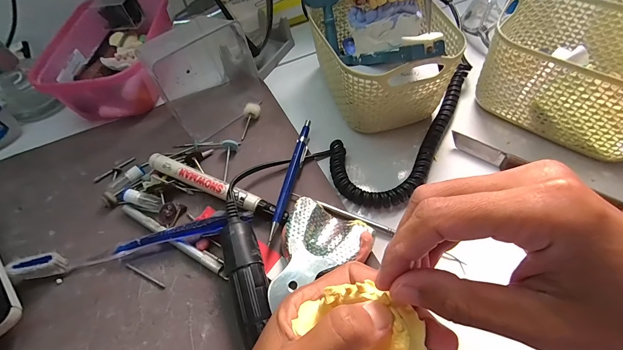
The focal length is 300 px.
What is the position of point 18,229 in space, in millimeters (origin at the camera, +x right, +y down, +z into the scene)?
(-268, 50, 277)

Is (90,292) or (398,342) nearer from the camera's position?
(398,342)

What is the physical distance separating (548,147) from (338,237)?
23.2cm

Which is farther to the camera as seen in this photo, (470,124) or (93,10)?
(93,10)

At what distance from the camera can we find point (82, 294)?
24.2 cm

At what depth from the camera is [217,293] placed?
23.5 centimetres

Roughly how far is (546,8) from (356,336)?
1.245 ft

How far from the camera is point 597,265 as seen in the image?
0.338 ft

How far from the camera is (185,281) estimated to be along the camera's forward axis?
0.791 ft

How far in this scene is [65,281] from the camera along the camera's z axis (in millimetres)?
246

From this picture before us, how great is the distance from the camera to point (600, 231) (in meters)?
0.10

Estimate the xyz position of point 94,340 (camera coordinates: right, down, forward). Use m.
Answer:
(-0.159, 0.121, 0.222)

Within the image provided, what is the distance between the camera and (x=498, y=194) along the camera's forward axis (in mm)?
118

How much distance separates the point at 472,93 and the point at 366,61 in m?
0.14

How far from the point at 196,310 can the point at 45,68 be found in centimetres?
32.0

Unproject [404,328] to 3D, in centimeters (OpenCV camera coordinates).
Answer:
(4.3, 7.1, 13.9)

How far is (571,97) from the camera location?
0.830ft

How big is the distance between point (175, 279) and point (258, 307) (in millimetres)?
83

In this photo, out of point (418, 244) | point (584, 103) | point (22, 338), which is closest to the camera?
point (418, 244)

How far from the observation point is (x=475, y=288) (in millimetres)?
125

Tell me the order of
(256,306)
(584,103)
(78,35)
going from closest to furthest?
(256,306)
(584,103)
(78,35)

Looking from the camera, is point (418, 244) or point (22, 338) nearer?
point (418, 244)
